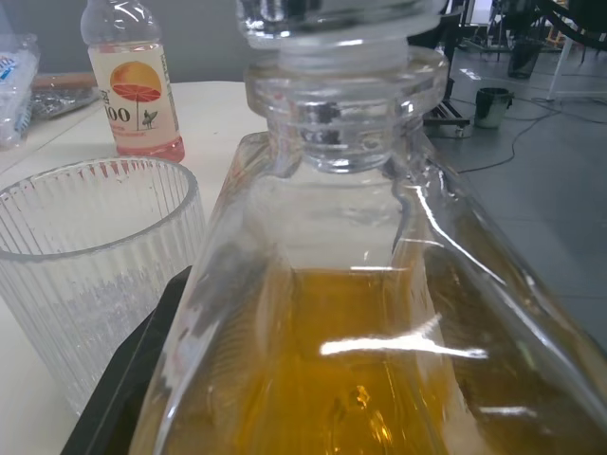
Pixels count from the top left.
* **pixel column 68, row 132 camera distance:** 44.5 cm.
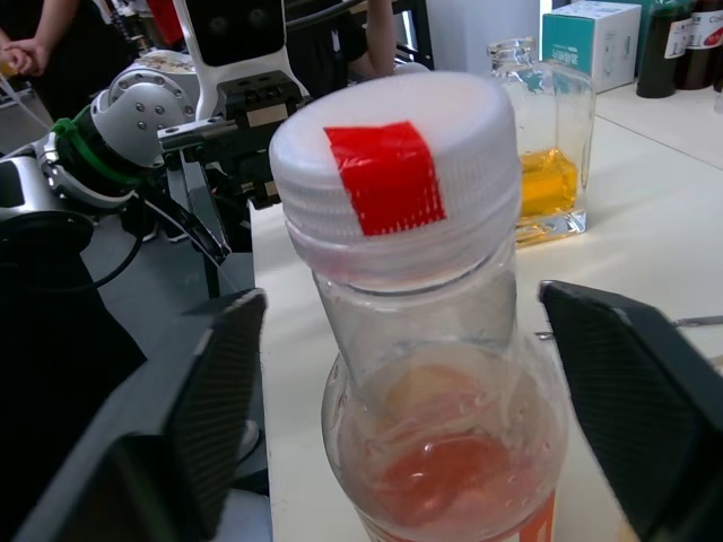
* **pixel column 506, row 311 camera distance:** 8.4 cm.
